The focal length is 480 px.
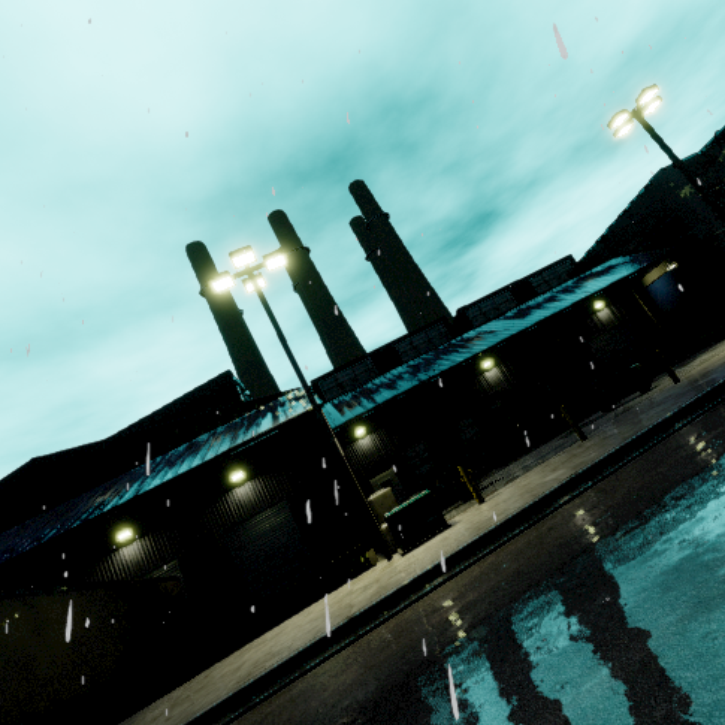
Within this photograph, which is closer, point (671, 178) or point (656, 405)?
point (656, 405)

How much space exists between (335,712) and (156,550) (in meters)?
18.8

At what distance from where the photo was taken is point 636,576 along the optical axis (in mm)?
4423

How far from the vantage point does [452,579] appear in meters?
8.51

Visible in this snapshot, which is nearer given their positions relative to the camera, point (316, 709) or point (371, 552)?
point (316, 709)

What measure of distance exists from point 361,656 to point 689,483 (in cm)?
517

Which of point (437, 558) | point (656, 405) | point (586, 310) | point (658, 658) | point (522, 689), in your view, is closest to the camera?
point (658, 658)

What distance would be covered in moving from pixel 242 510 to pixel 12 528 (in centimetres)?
939

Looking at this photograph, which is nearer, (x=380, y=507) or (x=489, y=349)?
(x=380, y=507)

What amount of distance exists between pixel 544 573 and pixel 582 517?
1.81 m

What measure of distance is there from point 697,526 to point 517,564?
2942mm

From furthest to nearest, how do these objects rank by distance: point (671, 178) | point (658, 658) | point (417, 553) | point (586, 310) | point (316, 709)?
point (586, 310)
point (671, 178)
point (417, 553)
point (316, 709)
point (658, 658)

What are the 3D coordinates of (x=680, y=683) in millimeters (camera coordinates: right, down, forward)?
(1894, 1889, 2792)

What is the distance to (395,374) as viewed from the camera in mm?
29097

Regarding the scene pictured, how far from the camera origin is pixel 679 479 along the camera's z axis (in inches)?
251

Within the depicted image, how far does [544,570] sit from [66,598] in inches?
526

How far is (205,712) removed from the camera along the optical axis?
836cm

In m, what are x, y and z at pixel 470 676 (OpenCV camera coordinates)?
(1.03, 2.88, 4.56)

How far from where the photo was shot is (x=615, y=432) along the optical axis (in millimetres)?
12038

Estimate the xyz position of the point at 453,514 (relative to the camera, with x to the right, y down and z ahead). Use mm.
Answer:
(3220, 5148, 16477)

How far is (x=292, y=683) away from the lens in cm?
810

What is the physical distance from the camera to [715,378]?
36.2 ft

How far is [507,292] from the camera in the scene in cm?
3581
